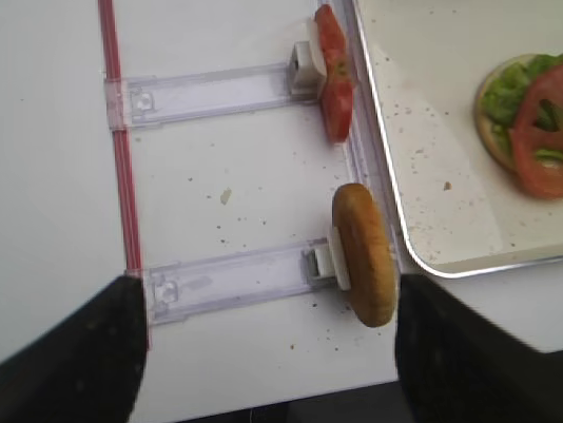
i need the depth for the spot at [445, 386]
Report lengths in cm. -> About 9.4 centimeters from the camera.
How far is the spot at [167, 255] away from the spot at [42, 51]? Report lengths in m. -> The distance is about 0.179 meters.
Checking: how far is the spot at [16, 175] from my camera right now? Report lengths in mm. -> Close to 358 millimeters.
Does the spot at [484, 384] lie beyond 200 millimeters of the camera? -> Nope
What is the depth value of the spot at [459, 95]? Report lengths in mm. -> Estimated at 393 millimeters.
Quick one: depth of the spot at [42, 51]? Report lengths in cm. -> 37.6 centimeters, roughly.
